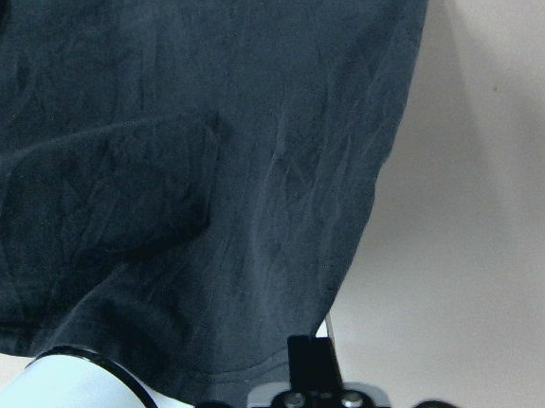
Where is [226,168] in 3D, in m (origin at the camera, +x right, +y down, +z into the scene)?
(-0.035, -0.027, 0.328)

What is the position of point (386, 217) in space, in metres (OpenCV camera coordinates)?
(0.092, 0.011, 0.354)

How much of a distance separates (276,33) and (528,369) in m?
0.329

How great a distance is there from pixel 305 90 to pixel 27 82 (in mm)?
250

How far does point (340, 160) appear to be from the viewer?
303 millimetres

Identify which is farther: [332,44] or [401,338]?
[401,338]

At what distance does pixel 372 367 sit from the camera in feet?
1.269

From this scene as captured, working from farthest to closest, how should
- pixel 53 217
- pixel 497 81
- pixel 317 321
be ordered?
pixel 53 217, pixel 497 81, pixel 317 321

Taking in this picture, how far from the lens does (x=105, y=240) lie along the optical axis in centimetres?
34.3

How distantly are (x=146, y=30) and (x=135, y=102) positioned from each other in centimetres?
5.9

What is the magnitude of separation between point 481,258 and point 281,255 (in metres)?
0.163

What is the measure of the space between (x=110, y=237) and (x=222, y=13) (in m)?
0.192

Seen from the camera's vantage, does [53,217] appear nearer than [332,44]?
No

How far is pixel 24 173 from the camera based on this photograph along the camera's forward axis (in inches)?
13.93

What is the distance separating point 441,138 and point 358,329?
0.177 metres

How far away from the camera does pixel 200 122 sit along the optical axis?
33.4cm

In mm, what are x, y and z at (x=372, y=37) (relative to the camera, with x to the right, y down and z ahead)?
(69, -115, 301)

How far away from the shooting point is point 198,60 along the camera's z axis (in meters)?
0.338

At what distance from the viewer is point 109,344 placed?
0.269 metres

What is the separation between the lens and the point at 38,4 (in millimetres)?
383

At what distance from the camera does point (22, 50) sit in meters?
0.388

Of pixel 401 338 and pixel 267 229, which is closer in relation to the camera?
pixel 267 229

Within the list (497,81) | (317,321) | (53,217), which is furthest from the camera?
(53,217)
